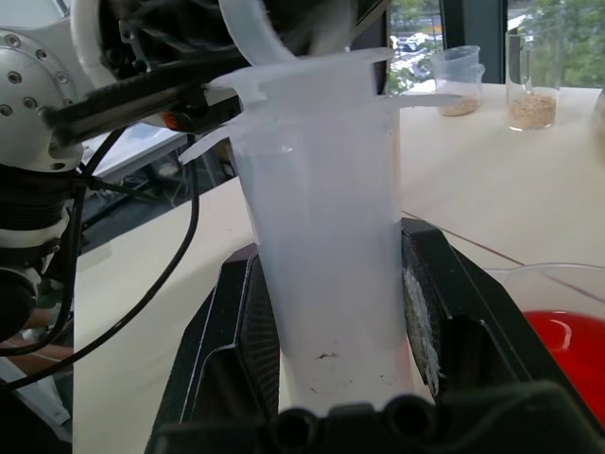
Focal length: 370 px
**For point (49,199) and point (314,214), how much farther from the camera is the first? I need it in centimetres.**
13.6

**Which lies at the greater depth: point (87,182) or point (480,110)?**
point (480,110)

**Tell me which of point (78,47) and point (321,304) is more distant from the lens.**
point (78,47)

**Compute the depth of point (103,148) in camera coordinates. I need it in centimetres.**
21.9

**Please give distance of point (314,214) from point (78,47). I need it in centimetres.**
14.0

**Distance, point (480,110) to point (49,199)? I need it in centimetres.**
60.4

